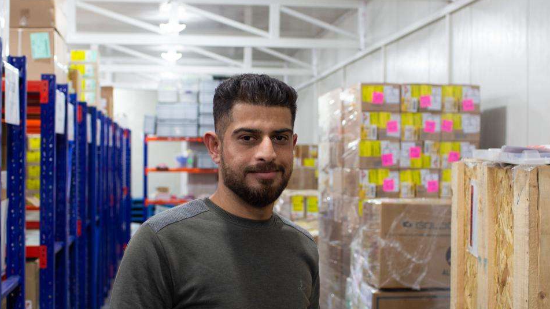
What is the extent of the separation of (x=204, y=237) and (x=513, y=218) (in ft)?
3.31

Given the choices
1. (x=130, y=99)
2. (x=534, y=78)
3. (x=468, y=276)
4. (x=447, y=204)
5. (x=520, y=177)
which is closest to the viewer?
(x=520, y=177)

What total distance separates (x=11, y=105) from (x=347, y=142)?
335cm

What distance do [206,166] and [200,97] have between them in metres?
1.29

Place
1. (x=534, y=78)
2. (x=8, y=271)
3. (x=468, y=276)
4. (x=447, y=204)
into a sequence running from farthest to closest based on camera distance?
(x=534, y=78)
(x=447, y=204)
(x=8, y=271)
(x=468, y=276)

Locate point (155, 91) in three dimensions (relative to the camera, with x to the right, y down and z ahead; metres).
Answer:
(-4.07, -2.15, 20.23)

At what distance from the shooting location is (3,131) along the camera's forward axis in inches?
169

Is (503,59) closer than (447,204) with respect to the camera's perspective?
No

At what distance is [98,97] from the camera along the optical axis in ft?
22.0

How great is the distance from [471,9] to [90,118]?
4244mm

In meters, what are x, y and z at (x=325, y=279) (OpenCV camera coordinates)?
(0.49, 1.20, 5.76)

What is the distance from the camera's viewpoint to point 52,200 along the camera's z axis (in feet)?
12.7

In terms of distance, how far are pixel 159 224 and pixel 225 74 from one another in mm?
12283

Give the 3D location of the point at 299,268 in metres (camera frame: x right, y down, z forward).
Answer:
(0.08, 0.35, 1.82)

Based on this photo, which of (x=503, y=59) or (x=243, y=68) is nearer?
(x=503, y=59)

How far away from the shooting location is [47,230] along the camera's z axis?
12.7 feet

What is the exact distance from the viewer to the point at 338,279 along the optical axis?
5431mm

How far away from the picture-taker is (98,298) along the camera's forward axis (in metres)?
7.24

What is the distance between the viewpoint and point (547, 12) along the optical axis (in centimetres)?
514

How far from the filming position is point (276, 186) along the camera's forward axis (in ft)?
5.59

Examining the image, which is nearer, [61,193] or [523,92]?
[61,193]

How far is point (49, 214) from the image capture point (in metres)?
3.86

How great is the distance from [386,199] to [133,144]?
1759cm
